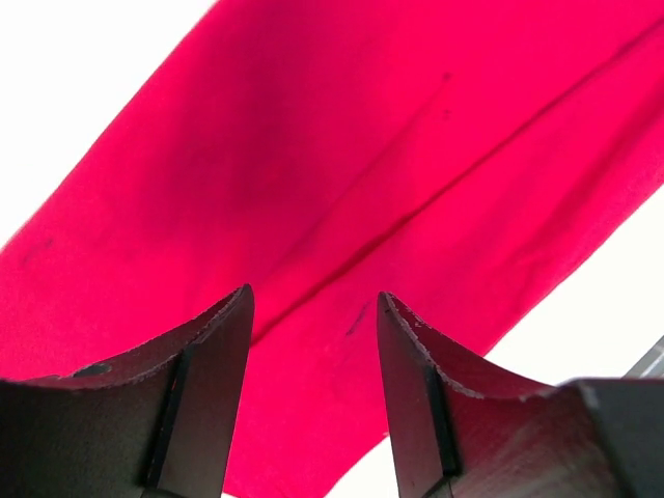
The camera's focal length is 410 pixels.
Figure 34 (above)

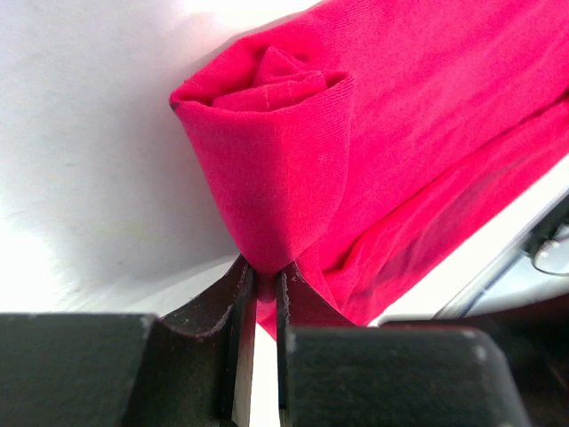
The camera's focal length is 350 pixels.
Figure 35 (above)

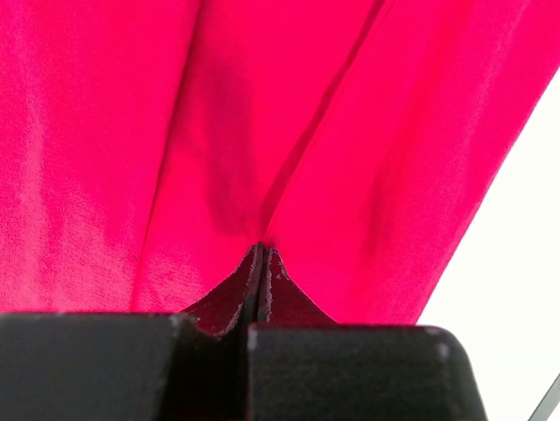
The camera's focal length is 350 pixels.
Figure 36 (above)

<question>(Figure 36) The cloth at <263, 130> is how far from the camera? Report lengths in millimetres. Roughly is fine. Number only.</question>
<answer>140</answer>
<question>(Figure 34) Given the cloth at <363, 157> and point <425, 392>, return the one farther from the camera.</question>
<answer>cloth at <363, 157></answer>
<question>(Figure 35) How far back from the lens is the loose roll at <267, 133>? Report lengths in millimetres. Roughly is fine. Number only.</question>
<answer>97</answer>
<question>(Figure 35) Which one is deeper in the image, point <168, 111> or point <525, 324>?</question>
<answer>point <525, 324></answer>
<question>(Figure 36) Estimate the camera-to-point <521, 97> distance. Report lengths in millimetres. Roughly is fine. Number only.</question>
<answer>141</answer>
